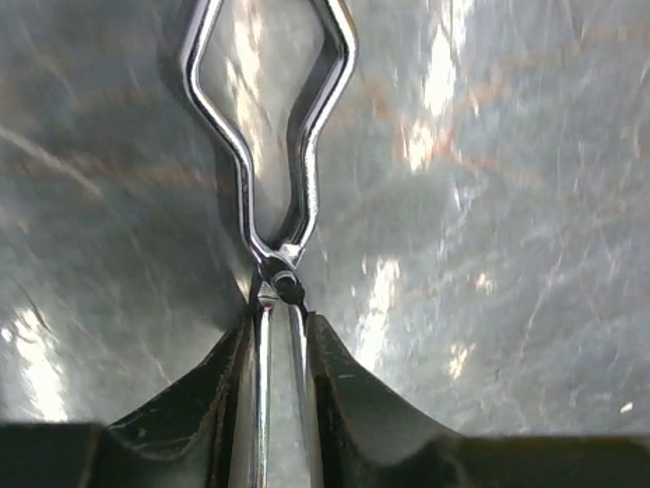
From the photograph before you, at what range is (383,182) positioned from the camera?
0.449ft

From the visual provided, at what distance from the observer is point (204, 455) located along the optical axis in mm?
59

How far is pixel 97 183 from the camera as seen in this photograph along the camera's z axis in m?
0.11

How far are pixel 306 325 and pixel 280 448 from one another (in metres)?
0.08

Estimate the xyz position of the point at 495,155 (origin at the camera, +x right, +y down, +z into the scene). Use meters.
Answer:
(0.044, -0.023, 0.145)

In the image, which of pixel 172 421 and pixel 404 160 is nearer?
pixel 172 421

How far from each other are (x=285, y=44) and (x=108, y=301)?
71 mm

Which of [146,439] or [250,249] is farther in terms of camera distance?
[250,249]

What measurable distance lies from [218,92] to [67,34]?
2.9 cm

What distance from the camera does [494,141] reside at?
0.467ft

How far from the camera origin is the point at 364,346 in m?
0.17

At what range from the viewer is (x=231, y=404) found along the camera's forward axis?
86 millimetres

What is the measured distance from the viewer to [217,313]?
143 millimetres

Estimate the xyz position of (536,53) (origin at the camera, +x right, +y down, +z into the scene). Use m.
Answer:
(0.049, -0.044, 0.131)

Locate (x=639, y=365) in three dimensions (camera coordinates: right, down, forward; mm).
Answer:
(141, 55, 254)

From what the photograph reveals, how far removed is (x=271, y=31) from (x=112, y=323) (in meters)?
0.08

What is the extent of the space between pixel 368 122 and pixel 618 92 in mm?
71

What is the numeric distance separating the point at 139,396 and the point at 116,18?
10.1 centimetres

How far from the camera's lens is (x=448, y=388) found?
0.21 metres

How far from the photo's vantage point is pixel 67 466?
31 mm

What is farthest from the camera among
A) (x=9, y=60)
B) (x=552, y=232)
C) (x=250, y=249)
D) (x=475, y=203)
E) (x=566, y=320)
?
(x=566, y=320)

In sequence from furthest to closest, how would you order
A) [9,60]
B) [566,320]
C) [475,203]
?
[566,320] → [475,203] → [9,60]

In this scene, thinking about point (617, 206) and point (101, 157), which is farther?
point (617, 206)
